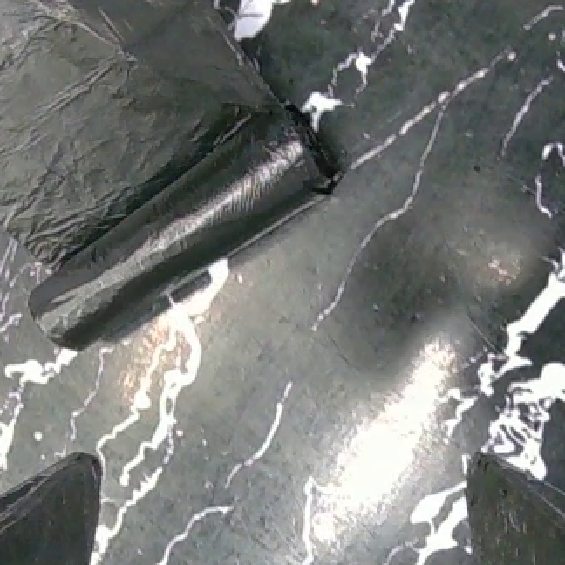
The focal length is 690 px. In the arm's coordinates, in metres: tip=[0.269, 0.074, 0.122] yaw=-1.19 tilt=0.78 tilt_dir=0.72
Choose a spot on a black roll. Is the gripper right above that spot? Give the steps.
Black roll: at (269, 170)
Where the gripper would land: (385, 394)
Offset right in the image ≈ -0.039 m
Offset up in the image ≈ 0.081 m
Image right, in the arm's axes = (cos(yaw), sin(yaw)) = (cos(-1.19), sin(-1.19)) = (0.372, -0.928)
Image up, in the arm's axes = (-sin(yaw), cos(yaw)) = (0.928, 0.372)
Move = offset right × image right + offset up × image up = -0.039 × (0.372, -0.928) + 0.081 × (0.928, 0.372) = (0.061, 0.066) m
Goal = tip + move = (0.269, 0.074) + (0.061, 0.066) = (0.330, 0.140) m
Distance to move = √(0.061² + 0.066²) = 0.090 m
Lined up (within 0.02 m)? 0.090 ≥ 0.02, so no
